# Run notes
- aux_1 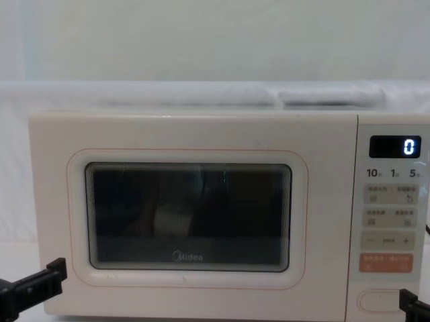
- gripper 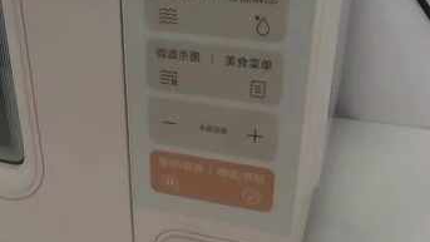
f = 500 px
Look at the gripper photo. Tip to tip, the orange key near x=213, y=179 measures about 59 millimetres.
